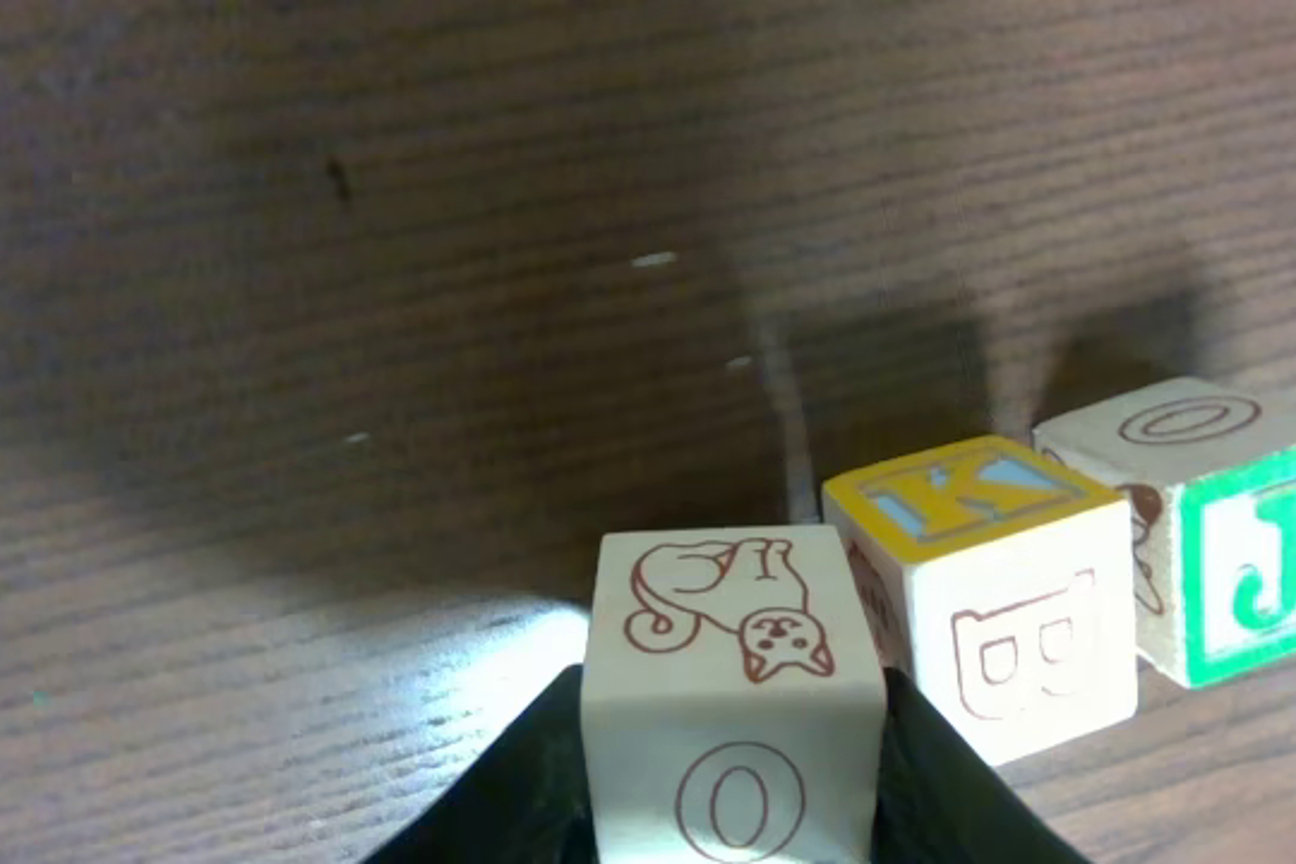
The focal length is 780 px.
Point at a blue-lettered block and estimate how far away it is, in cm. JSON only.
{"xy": [992, 601], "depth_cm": 8.9}
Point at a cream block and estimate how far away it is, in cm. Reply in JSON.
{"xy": [735, 694], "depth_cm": 7.5}
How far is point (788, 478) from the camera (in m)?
0.113
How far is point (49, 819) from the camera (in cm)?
10.4
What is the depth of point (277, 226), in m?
0.091
